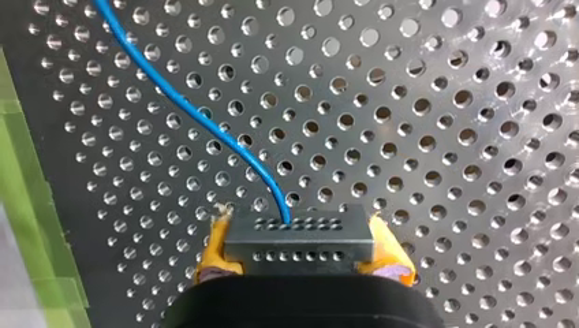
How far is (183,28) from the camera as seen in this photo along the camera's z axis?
228 mm

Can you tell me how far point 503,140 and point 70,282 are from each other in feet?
0.98

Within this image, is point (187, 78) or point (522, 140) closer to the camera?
point (522, 140)

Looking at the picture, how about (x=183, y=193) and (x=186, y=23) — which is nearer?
(x=186, y=23)

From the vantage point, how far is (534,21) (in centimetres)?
19.6

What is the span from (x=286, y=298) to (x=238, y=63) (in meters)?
0.17

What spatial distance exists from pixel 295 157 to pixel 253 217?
11.9 cm

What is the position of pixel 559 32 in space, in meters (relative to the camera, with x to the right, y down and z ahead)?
(0.127, -0.068, 0.195)

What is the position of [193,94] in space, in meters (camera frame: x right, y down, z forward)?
(-0.057, -0.047, 0.238)

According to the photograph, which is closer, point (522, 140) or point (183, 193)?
point (522, 140)

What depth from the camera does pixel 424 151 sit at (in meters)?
0.22

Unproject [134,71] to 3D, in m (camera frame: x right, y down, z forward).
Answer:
(-0.091, -0.060, 0.241)

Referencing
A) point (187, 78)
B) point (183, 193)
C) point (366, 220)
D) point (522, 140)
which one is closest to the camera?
point (366, 220)

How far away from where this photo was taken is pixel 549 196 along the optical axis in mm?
218

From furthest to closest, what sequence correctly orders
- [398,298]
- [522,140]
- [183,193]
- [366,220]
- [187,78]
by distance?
[183,193] > [187,78] > [522,140] > [366,220] > [398,298]

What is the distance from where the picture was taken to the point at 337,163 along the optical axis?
0.23m

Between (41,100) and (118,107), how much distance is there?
5.2 cm

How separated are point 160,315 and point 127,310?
0.085 feet

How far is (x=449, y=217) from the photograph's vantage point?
23.1cm

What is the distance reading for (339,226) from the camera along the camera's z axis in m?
0.12

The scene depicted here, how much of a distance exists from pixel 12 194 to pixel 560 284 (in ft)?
1.15

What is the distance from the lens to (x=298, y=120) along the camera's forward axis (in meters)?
0.23

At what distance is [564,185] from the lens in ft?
0.70
